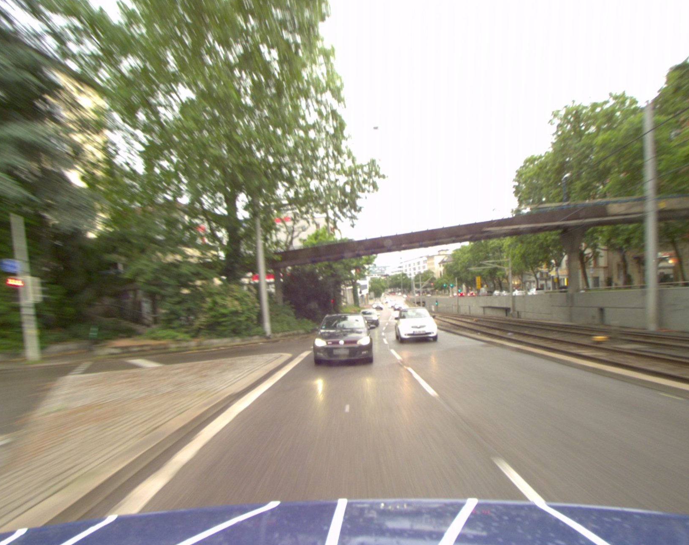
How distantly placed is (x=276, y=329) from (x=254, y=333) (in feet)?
6.50

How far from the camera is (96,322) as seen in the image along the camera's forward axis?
20018mm

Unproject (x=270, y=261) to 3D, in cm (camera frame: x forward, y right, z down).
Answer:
(2573, -492, -64)

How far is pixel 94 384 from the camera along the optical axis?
27.3 feet

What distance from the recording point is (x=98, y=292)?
19844 millimetres

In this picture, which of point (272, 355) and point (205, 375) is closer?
point (205, 375)

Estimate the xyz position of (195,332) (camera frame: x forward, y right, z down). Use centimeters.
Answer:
(1747, -683, 277)

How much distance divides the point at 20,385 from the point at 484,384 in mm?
11125

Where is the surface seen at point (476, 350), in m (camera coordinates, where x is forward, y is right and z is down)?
(14.01, 4.89, 2.89)

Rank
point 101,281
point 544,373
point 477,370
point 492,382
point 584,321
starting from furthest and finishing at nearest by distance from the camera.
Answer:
1. point 584,321
2. point 101,281
3. point 477,370
4. point 544,373
5. point 492,382

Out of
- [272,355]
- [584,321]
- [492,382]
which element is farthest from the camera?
[584,321]

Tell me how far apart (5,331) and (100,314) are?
41.3 ft

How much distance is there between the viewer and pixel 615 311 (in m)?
19.9

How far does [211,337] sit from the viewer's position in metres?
18.0

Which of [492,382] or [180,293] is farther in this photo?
[180,293]

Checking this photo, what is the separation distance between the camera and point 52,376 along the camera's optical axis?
10.8 meters

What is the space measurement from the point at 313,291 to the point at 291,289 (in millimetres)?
1880

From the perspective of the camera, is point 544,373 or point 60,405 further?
point 544,373

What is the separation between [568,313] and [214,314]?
867 inches

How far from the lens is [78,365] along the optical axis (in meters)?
13.0

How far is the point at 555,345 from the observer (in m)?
15.4

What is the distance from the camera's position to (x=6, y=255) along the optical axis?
47.6ft

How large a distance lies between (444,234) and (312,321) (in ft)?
33.6
